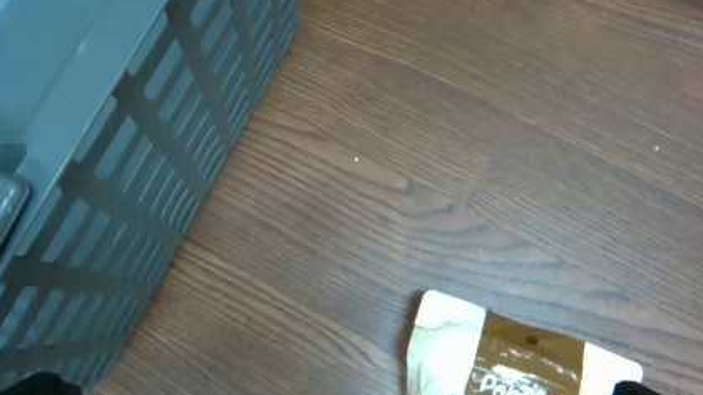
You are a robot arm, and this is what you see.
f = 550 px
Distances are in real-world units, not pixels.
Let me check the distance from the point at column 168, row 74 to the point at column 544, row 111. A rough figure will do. 33 centimeters
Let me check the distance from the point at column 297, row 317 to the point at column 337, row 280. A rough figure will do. 4 centimeters
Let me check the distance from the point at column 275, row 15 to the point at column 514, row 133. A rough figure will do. 22 centimeters
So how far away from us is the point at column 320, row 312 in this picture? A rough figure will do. 40 centimeters
